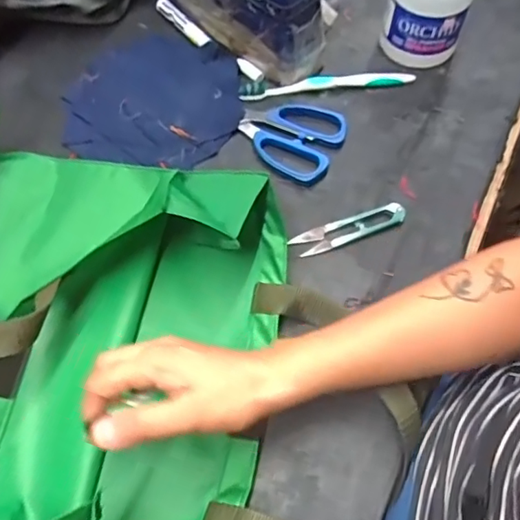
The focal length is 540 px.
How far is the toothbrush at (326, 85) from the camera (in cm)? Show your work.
Edges: (240, 95), (415, 77)
True size parallel to the image plane ≈ 17.6 cm
Size in the image = √((415 - 240)² + (95 - 77)²) = 176 px
Depth = focal length · true size / size in the image = 540 · 17.6 / 176 = 54.0 cm
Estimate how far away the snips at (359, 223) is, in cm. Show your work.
Edges: (289, 245), (404, 207)
True size parallel to the image plane ≈ 10.6 cm
Size in the image = √((404 - 289)² + (245 - 207)²) = 121 px
Depth = focal length · true size / size in the image = 540 · 10.6 / 121 = 47.3 cm
